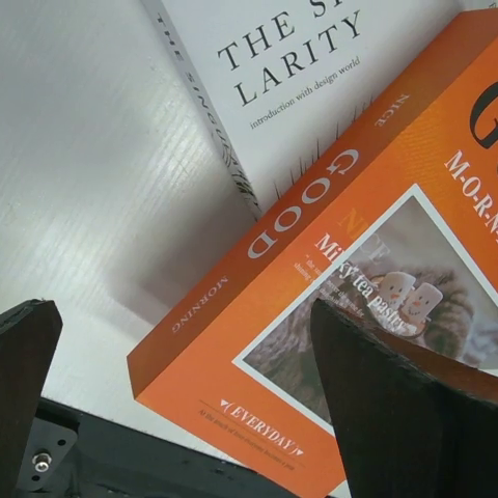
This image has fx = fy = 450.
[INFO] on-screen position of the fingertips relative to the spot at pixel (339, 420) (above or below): above
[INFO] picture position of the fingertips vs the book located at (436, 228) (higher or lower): lower
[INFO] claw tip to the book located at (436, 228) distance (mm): 171
